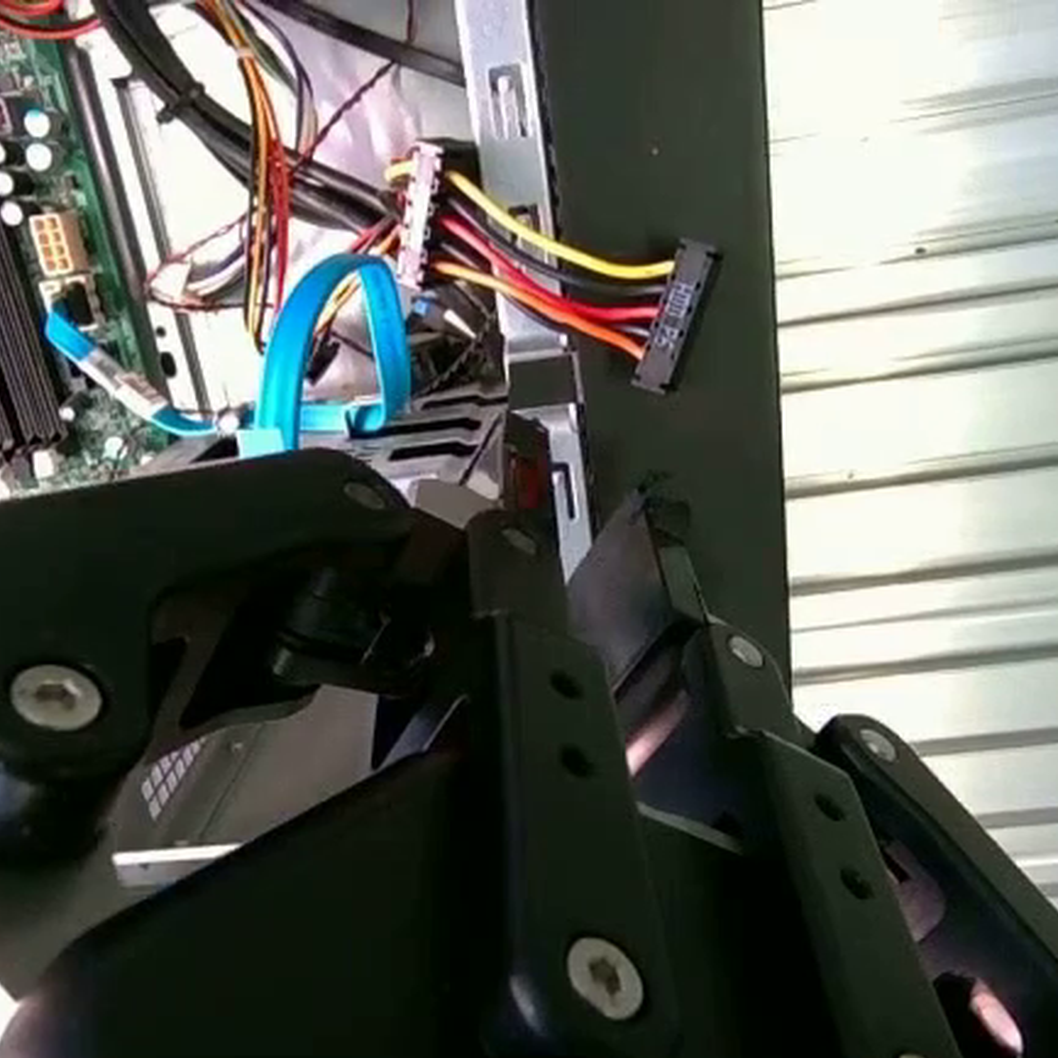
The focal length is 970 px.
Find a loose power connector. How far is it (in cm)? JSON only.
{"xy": [673, 296], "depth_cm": 15.7}
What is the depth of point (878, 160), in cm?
31.4
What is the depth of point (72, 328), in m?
0.291
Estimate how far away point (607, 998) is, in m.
0.063
